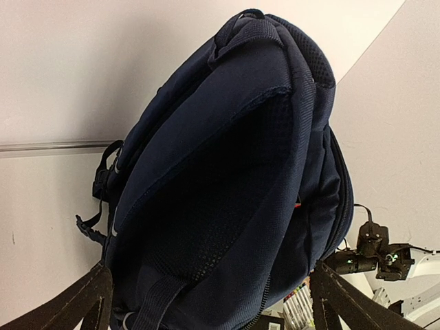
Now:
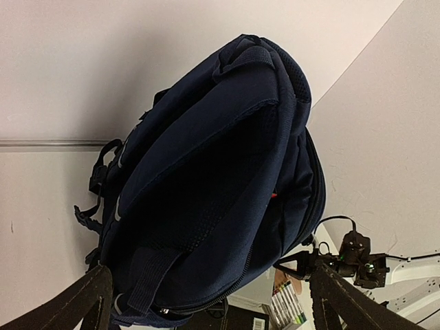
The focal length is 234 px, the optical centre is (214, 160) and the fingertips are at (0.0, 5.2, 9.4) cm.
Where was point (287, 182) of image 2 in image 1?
[311, 189]
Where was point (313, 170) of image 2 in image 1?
[339, 174]
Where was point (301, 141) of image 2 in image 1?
[326, 141]
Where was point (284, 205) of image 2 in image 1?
[309, 217]
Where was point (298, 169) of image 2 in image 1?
[323, 175]
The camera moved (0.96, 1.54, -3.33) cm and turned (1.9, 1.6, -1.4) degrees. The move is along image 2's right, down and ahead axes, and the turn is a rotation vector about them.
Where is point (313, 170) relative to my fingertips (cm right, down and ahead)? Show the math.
In image 1: (339, 174)
Lens distortion: too large to triangulate
Estimated depth ≈ 26.7 cm
Right of the camera ≈ 12.0 cm
Down from the camera ≈ 1.2 cm
Offset = (right, down, depth) − fingertips = (12.0, 1.2, 26.7) − (0.0, 5.2, 9.4) = (12.0, -4.0, 17.3) cm
Would the fingertips close on that exact spot? no
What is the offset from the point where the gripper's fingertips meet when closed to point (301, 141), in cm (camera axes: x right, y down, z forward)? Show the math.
In image 1: (326, 141)
Lens distortion: too large to triangulate
Estimated depth ≈ 27.7 cm
Right of the camera ≈ 10.9 cm
Down from the camera ≈ -2.4 cm
Offset = (right, down, depth) − fingertips = (10.9, -2.4, 27.7) − (0.0, 5.2, 9.4) = (10.9, -7.6, 18.3) cm
Would the fingertips close on that exact spot? no
